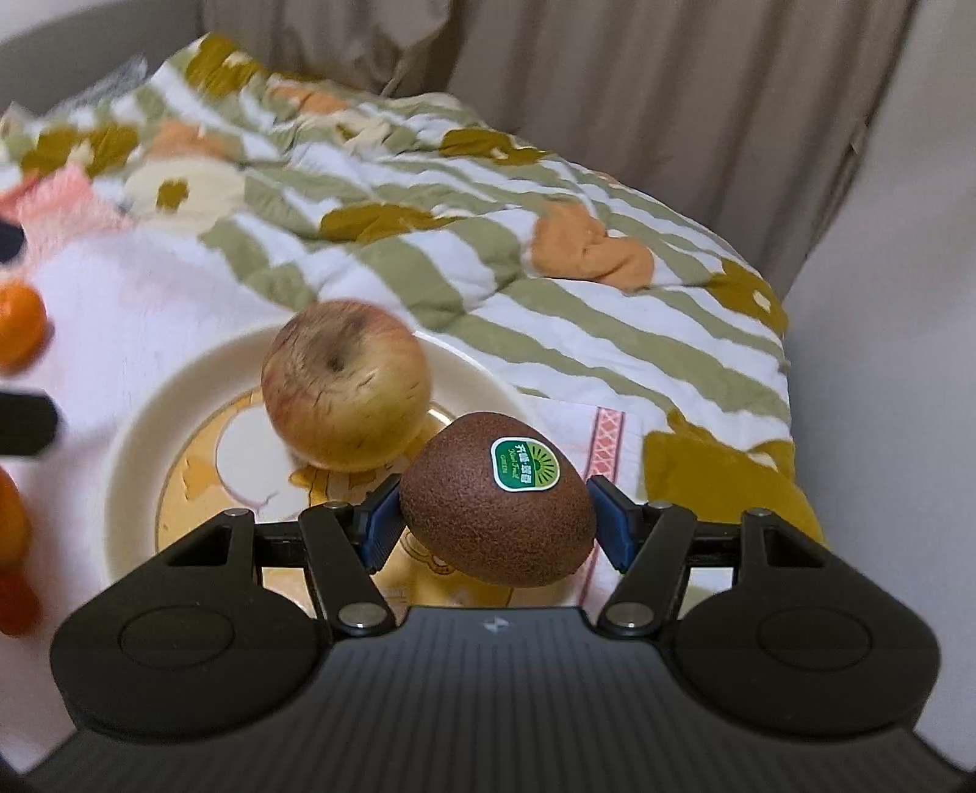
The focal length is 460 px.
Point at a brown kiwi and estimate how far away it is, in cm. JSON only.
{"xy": [526, 535], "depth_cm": 11.2}
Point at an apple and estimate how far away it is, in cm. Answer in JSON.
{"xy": [343, 373], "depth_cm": 16.5}
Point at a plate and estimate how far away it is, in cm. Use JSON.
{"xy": [201, 450], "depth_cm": 18.3}
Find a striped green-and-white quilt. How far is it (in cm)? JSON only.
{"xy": [320, 188], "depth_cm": 68.7}
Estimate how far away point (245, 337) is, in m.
0.20
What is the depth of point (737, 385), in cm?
59.5
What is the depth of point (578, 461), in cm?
24.6
